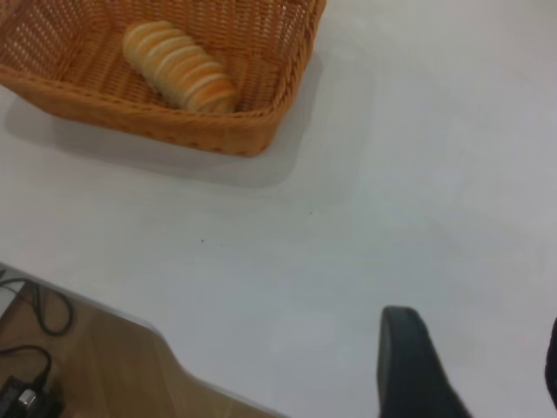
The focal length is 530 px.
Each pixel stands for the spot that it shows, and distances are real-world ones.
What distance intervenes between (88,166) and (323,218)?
0.228 metres

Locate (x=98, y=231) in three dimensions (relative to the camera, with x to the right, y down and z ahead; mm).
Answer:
(-155, 16, 472)

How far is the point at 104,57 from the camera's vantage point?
56.8 centimetres

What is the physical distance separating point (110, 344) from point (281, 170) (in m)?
0.975

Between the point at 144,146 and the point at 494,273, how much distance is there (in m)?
0.343

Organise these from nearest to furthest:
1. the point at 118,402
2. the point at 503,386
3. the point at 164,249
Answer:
the point at 503,386 → the point at 164,249 → the point at 118,402

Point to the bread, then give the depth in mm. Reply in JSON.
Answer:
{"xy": [179, 65], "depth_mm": 502}

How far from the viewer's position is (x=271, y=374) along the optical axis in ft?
1.348

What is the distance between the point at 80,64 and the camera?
56.3cm

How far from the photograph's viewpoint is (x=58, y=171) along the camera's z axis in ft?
1.651

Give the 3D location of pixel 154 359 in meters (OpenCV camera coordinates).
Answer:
(-0.291, 0.355, 1.296)

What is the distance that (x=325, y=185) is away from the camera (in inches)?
19.79

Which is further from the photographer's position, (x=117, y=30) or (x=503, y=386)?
(x=117, y=30)

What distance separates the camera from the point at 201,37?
1.896 feet

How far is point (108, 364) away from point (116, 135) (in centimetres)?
91.8

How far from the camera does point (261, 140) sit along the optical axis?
47.8cm

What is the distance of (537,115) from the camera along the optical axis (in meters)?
0.555

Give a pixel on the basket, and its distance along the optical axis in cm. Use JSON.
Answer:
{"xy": [210, 131], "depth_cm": 45.0}

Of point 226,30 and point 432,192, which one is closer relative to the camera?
point 432,192
